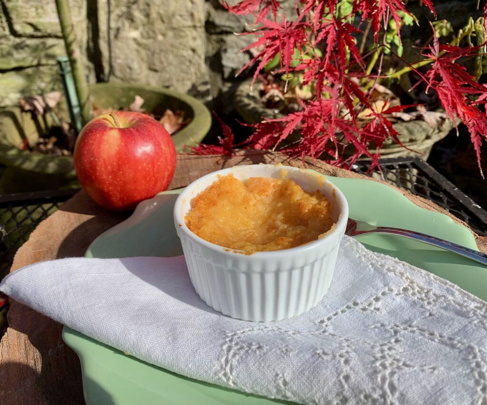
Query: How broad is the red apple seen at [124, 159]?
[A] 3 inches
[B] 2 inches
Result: [A] 3 inches
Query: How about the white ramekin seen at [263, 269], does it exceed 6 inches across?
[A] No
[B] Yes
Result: [A] No
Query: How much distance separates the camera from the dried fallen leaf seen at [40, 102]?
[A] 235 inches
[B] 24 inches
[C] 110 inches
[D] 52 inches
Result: [B] 24 inches
